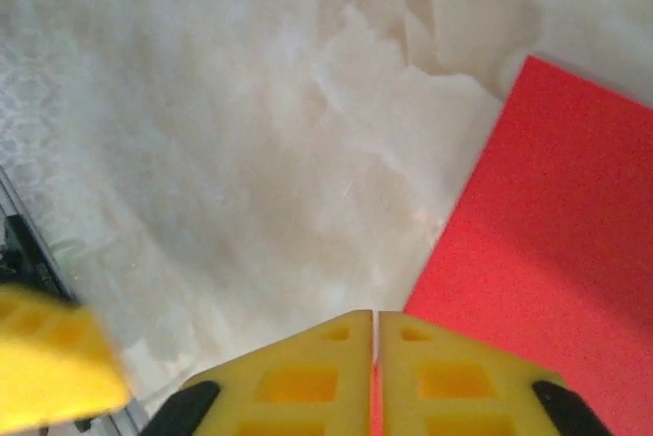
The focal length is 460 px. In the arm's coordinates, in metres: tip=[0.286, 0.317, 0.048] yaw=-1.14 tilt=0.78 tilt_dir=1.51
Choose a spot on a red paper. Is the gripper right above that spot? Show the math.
Red paper: at (590, 255)
Where the gripper would land: (472, 279)
Gap right in the image ≈ 0.029 m
Gap up in the image ≈ 0.013 m
Image right, in the arm's axes = (cos(yaw), sin(yaw)) = (cos(-1.14), sin(-1.14)) = (0.418, -0.909)
Image up, in the arm's axes = (-sin(yaw), cos(yaw)) = (0.909, 0.418)
Move = gap right × image right + gap up × image up = 0.029 × (0.418, -0.909) + 0.013 × (0.909, 0.418) = (0.024, -0.021) m
New position = tip + move = (0.286, 0.317) + (0.024, -0.021) = (0.310, 0.296) m
Length of the move = √(0.024² + (-0.021)²) = 0.032 m
Lined up (within 0.02 m)? 0.032 ≥ 0.02, so no
